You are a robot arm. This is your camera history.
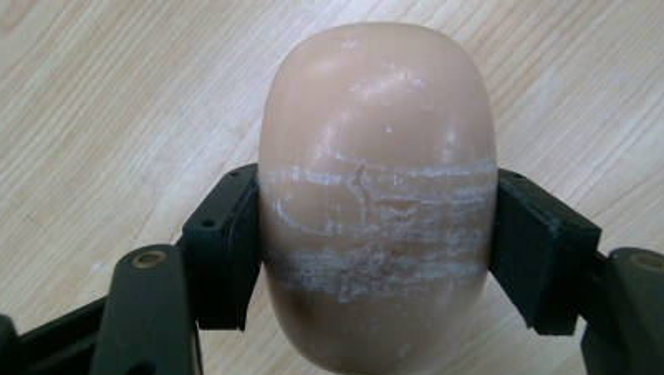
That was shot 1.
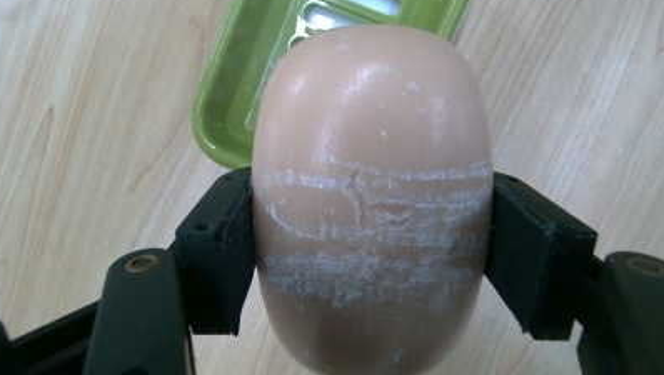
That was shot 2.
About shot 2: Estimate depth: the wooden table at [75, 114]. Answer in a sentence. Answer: The camera sees the wooden table at [75, 114] at a depth of 19.2 cm.
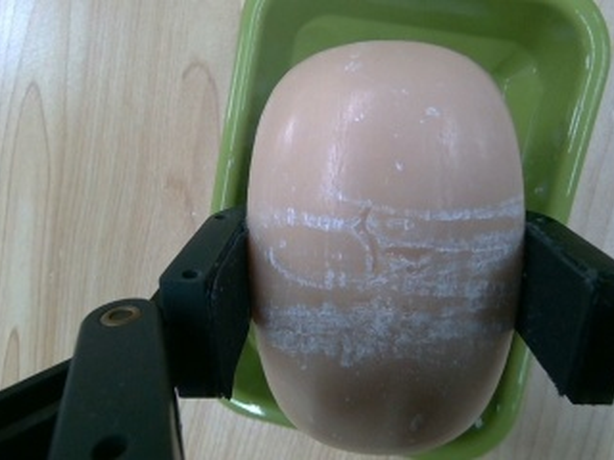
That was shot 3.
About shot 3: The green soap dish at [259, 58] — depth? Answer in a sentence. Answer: The green soap dish at [259, 58] appears at a camera distance of 10.8 cm.
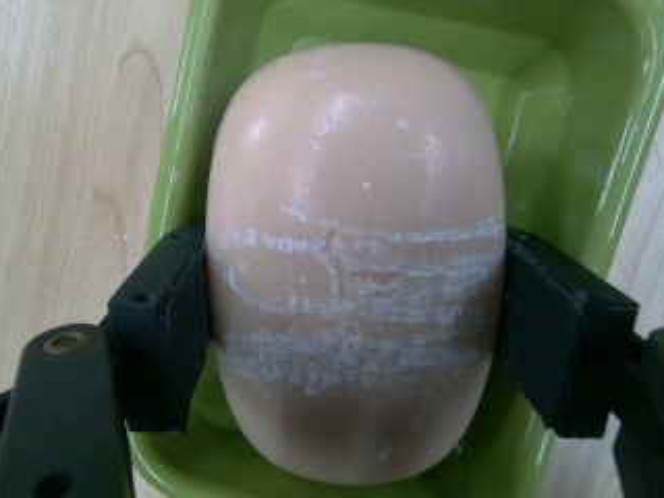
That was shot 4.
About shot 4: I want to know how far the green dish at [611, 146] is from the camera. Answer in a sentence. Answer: The camera's distance to the green dish at [611, 146] comes out to 9.0 cm.
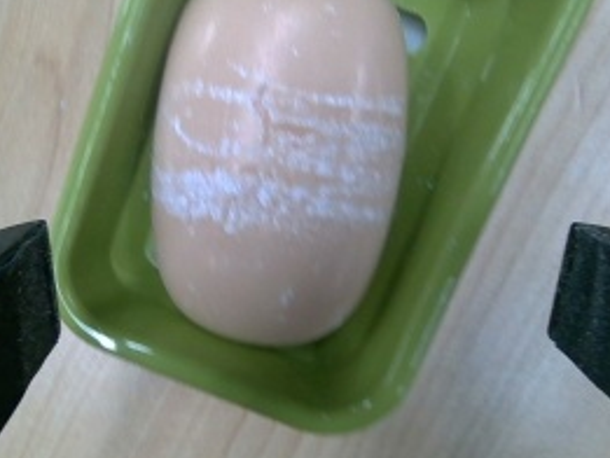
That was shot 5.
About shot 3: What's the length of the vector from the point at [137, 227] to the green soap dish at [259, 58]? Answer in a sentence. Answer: Going straight from the point at [137, 227] to the green soap dish at [259, 58] covers 8.3 cm.
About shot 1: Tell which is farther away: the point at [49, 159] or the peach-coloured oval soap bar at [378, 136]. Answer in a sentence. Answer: Of the two, the point at [49, 159] and the peach-coloured oval soap bar at [378, 136], the farther is the point at [49, 159].
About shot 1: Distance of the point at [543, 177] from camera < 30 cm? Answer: yes
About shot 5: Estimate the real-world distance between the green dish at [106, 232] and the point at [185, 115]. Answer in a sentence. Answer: In the real scene, the green dish at [106, 232] and the point at [185, 115] are separated by 4.1 cm, point to point.
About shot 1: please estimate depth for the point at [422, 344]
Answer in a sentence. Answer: The distance from the camera to the point at [422, 344] is 7.7 cm.
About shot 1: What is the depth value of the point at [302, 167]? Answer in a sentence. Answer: The camera's distance to the point at [302, 167] comes out to 6.8 cm.
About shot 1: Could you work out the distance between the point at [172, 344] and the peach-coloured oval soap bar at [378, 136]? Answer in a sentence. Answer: The actual distance between the point at [172, 344] and the peach-coloured oval soap bar at [378, 136] is close to 4.5 cm.
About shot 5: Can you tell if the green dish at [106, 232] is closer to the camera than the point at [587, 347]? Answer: no
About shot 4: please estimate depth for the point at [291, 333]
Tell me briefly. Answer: The point at [291, 333] sits 7.2 cm from the camera.
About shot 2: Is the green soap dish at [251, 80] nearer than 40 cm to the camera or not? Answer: yes
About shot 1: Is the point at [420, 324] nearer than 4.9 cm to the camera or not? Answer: no
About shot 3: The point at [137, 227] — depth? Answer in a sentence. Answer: The point at [137, 227] lies at roughly 15.8 cm from the camera.
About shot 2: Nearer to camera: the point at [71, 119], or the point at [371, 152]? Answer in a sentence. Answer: Weighing the point at [71, 119] against the point at [371, 152] for camera distance, the nearer is the point at [371, 152].
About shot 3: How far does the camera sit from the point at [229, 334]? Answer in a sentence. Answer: The estimated depth of the point at [229, 334] from the camera is 7.4 cm.
